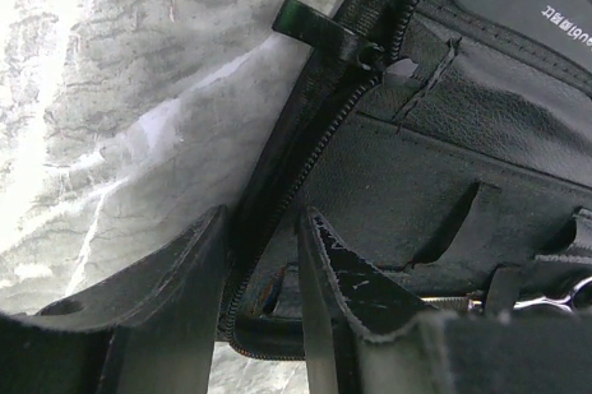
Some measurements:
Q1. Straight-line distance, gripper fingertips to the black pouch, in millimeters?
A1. About 76 mm.

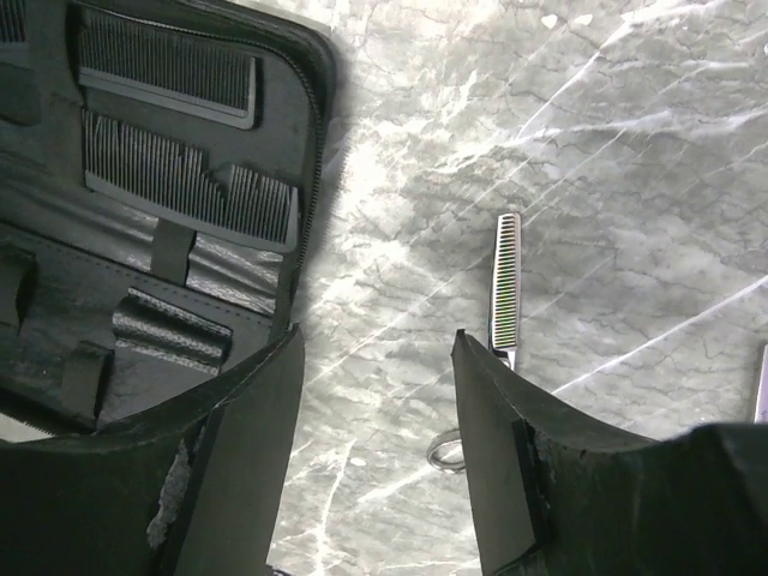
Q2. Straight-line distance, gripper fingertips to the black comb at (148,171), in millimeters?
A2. About 127 mm.

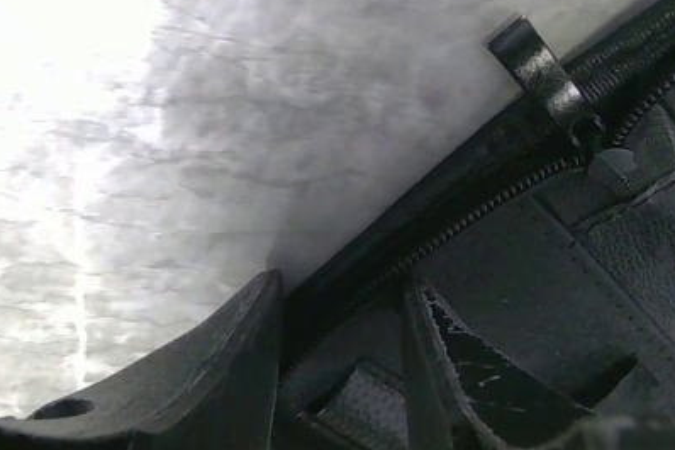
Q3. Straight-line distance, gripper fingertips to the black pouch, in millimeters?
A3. About 76 mm.

